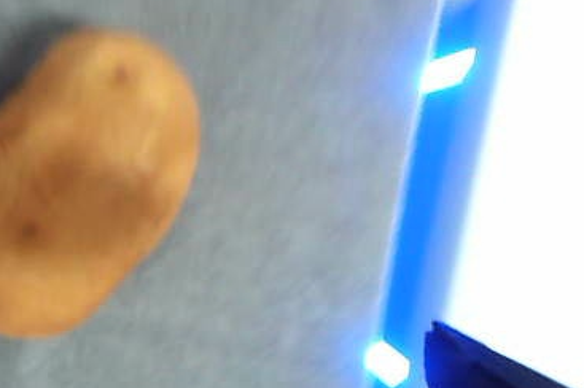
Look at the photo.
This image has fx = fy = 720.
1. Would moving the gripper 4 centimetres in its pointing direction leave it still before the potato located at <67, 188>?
yes
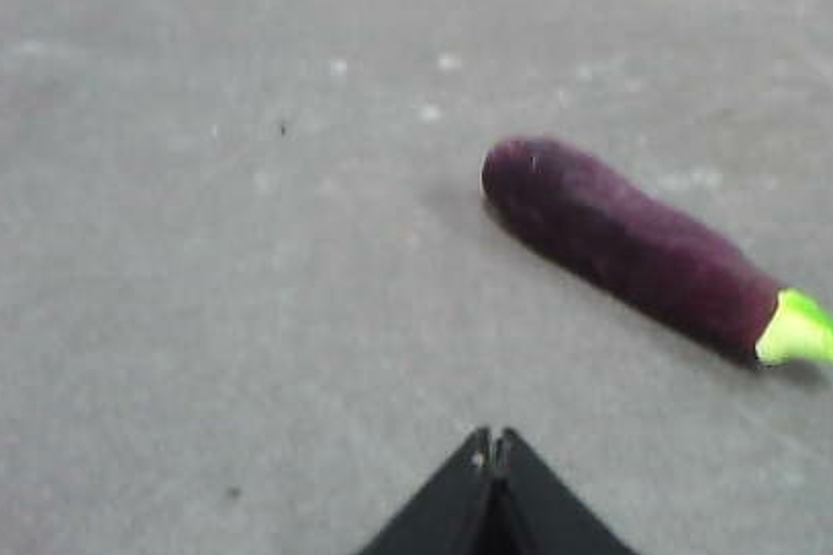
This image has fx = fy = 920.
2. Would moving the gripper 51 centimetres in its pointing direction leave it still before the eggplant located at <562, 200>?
no
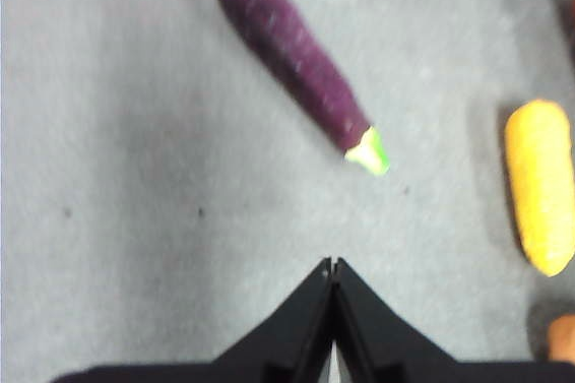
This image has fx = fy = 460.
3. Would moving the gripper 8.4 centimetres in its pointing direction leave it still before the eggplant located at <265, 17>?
yes
